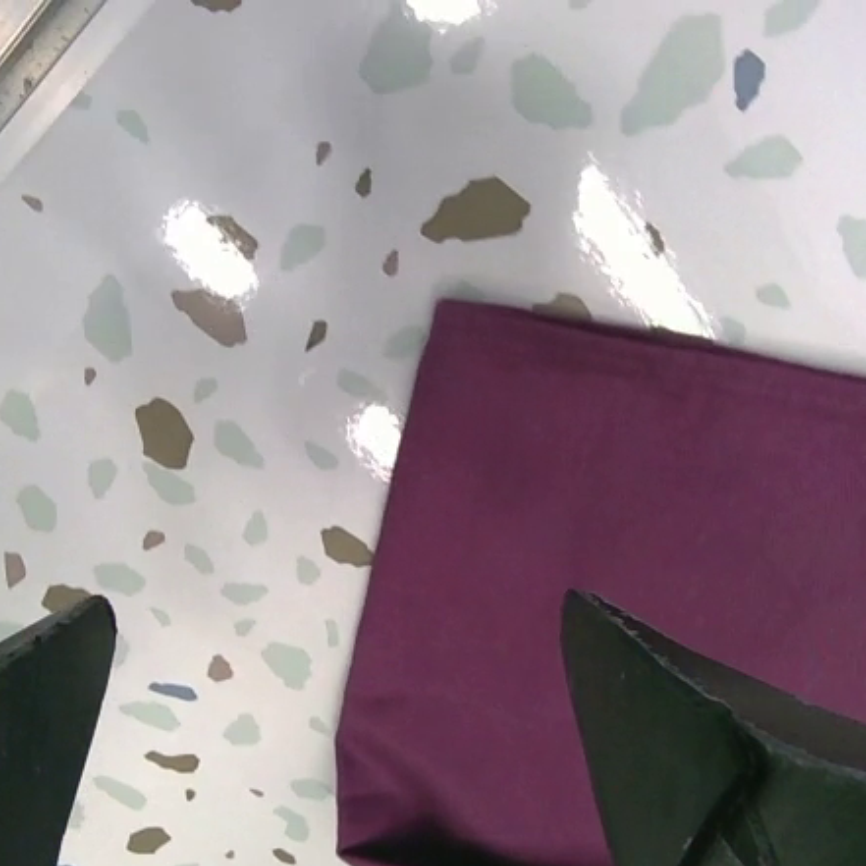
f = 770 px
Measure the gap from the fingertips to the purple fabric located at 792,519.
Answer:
approx. 135 mm
